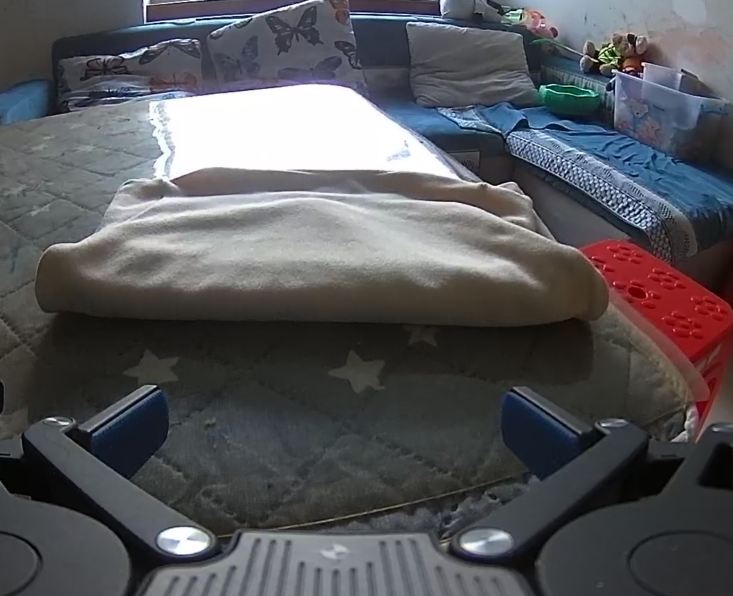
The scene depth at the grey star-quilted counter at (265,395) is 8.2 inches.
In this image, the depth of the folded cream fleece garment at (314,257) is roughly 9.8 inches.
The distance separating the folded cream fleece garment at (314,257) and the grey star-quilted counter at (265,395) is roughly 2.9 inches.
In camera coordinates, the spot at (304,30) has a depth of 74.0 inches.
From the lens, the spot at (19,419) is about 7.1 inches away.
The straight-line distance between the spot at (293,419) and the spot at (231,455) is 1.2 inches.
The distance from the camera to the spot at (231,455) comes out to 7.0 inches.
Along the camera's viewing axis, the spot at (139,40) is 69.7 inches out.
